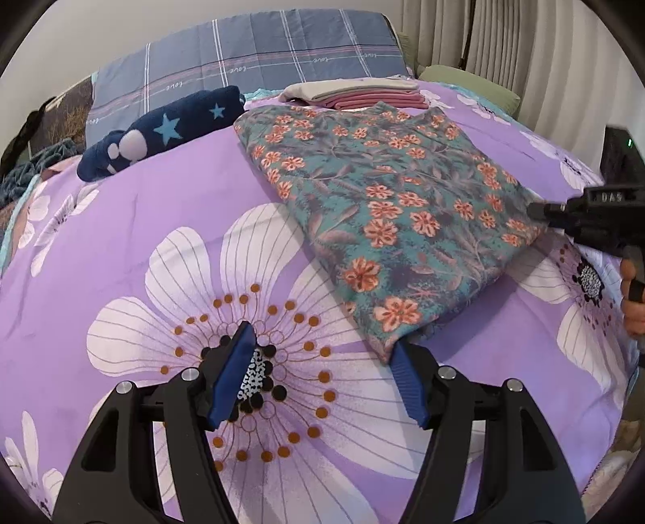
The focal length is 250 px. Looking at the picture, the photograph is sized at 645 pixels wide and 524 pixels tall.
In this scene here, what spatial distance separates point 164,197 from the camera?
0.22m

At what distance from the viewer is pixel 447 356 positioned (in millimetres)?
113

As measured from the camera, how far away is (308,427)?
0.09 meters

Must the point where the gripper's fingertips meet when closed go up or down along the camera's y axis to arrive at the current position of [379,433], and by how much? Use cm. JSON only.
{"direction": "down", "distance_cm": 4.2}

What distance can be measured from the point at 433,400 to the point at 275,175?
0.18 m

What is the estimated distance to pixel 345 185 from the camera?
0.16 metres

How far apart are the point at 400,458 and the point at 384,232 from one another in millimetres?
117

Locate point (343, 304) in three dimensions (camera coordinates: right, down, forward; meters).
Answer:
(0.013, 0.023, 0.137)

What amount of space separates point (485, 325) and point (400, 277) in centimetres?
6.8

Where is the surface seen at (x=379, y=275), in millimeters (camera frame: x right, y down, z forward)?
(30, 7, 121)

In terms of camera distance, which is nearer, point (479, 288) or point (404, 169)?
point (479, 288)

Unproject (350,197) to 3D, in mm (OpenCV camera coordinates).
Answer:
(20, -41, 153)

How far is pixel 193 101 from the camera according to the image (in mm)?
313

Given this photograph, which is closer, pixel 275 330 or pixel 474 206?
pixel 275 330

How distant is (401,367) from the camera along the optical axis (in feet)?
0.30

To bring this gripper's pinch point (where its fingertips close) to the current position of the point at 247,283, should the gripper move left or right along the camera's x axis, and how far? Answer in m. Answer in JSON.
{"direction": "left", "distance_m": 0.045}

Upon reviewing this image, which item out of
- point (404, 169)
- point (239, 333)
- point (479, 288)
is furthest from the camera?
point (404, 169)

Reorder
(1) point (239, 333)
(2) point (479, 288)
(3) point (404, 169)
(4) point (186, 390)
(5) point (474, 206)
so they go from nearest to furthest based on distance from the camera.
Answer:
(4) point (186, 390)
(1) point (239, 333)
(2) point (479, 288)
(5) point (474, 206)
(3) point (404, 169)

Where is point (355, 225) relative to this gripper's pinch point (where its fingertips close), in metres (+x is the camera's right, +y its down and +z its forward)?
(0.021, -0.056, 0.008)

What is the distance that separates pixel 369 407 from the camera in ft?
0.32

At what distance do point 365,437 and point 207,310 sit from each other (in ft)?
0.37

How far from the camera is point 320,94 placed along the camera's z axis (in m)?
0.33

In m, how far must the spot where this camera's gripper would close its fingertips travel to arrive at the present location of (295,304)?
0.02

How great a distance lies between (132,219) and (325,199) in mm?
196

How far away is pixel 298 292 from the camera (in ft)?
0.47

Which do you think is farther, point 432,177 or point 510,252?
point 432,177

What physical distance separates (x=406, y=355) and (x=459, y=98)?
88.4cm
